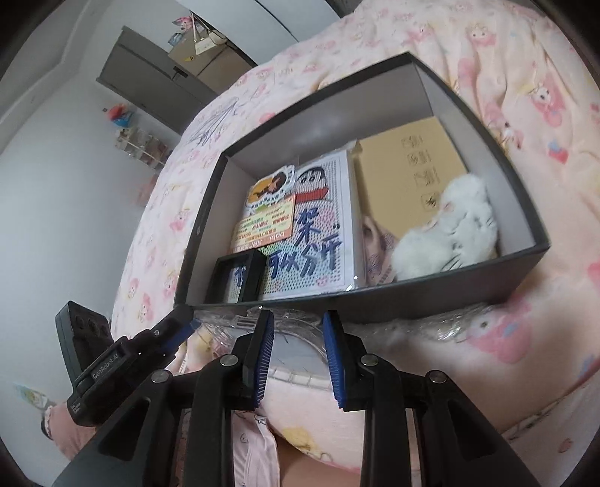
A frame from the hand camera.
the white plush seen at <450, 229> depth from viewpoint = 129 mm.
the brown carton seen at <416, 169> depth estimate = 198 mm.
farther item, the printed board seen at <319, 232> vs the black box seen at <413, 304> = The printed board.
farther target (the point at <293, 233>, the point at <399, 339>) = The point at <293, 233>.
